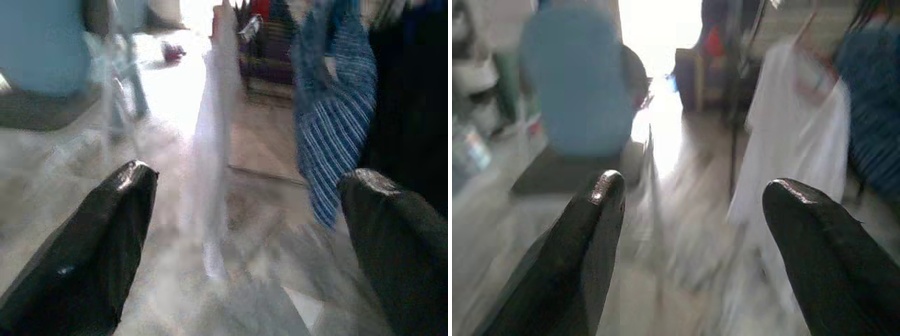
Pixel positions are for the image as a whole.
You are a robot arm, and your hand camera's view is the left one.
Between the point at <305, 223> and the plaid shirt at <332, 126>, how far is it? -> approx. 66 cm
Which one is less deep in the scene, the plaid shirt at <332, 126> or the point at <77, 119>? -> the plaid shirt at <332, 126>
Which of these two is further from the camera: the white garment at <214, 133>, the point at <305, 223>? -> the point at <305, 223>
